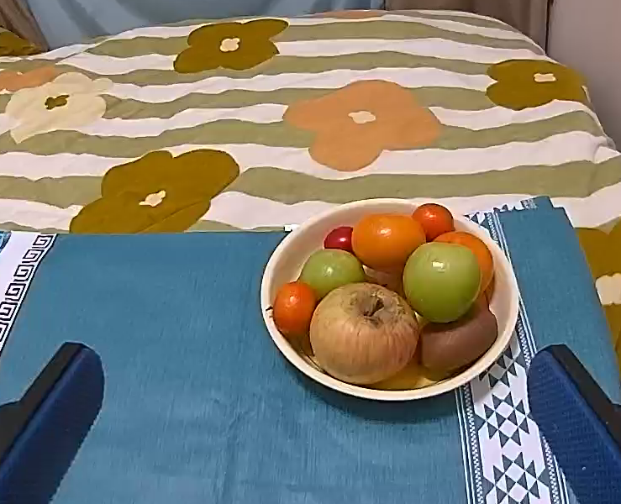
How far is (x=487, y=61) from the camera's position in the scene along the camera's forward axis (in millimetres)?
1081

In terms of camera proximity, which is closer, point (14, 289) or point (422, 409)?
point (422, 409)

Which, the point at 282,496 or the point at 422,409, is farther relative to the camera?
the point at 422,409

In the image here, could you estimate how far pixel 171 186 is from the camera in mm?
857

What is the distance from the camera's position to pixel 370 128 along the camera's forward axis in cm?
92.8

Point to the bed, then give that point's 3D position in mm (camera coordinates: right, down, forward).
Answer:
(227, 103), at (-172, -303, 1020)

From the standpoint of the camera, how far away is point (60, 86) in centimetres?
112.6

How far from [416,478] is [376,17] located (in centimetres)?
119.1

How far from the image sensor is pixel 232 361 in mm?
399

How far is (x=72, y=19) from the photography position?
152.7cm

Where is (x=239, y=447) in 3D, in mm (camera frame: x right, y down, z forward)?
(-50, 140, 348)

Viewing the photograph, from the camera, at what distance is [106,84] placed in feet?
3.724

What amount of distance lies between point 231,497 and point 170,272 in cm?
22.6

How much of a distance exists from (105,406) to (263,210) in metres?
0.476

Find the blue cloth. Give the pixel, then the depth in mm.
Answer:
(227,473), 334 mm

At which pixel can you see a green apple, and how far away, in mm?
(443, 281), 339 mm

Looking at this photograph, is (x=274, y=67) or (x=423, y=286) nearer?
(x=423, y=286)

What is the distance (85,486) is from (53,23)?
5.622ft

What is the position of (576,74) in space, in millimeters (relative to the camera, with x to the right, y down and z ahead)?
(608, -393, 1013)

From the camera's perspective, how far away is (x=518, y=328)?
0.397 m

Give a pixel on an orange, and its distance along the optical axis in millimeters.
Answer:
[388, 239], 387 millimeters

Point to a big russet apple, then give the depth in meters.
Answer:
(365,334), 0.326 meters
